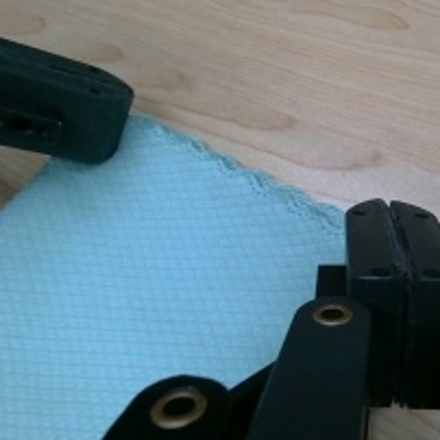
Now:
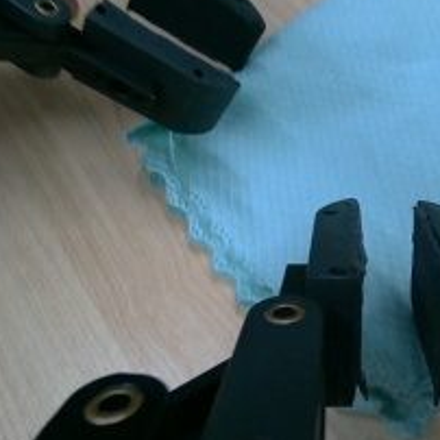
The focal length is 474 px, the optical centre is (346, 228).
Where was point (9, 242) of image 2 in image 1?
out of view
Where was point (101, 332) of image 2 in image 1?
out of view
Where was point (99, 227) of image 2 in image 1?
out of view
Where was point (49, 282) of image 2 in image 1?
out of view
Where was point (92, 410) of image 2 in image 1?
on the gripper
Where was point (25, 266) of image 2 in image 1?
out of view
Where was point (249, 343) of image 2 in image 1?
on the gripper
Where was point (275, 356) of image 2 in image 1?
on the gripper
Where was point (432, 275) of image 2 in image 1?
on the gripper
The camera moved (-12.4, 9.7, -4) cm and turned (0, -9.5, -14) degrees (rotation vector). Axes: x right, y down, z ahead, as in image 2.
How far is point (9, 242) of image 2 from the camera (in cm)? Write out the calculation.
Same point in image 1: out of view, so can't triangulate
Estimated depth: about 15.6 cm
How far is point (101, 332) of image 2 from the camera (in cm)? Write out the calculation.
Same point in image 1: out of view, so can't triangulate
Estimated depth: about 13.3 cm
